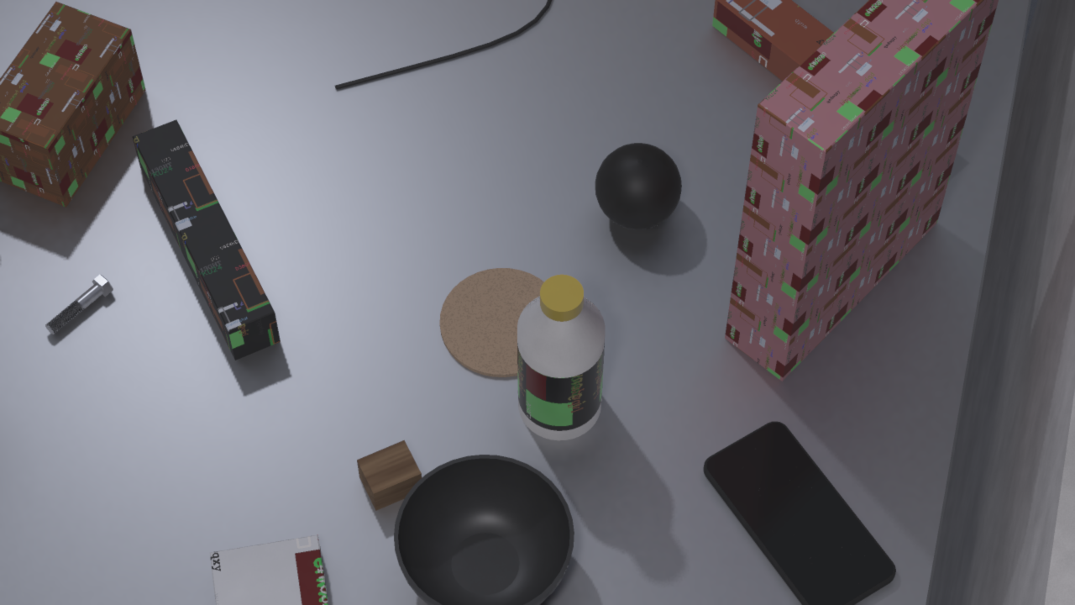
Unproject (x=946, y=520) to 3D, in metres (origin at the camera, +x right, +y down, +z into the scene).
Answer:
(0.407, 0.217, 2.223)

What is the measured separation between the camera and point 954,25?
4.824 feet

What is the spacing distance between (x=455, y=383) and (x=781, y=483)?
25.3 cm

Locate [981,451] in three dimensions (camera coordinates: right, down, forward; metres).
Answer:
(0.394, 0.132, 1.986)

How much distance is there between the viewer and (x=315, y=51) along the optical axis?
6.006 feet

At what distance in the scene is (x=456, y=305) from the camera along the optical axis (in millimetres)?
1698

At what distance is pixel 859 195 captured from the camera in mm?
1533

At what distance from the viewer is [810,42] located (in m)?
1.791

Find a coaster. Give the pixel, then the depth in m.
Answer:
[487,319], 1.692 m

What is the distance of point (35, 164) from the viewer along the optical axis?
1711mm

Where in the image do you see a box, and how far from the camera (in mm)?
(65, 102), 1704 mm

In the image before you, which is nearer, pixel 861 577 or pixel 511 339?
pixel 861 577

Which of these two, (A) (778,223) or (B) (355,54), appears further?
(B) (355,54)

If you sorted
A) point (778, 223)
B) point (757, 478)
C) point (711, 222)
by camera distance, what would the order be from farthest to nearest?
point (711, 222) > point (757, 478) > point (778, 223)

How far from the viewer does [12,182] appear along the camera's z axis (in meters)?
1.755

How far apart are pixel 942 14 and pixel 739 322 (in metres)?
0.296

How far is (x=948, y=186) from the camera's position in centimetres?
176.1

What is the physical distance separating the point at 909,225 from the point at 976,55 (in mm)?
177

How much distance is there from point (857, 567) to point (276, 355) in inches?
18.04
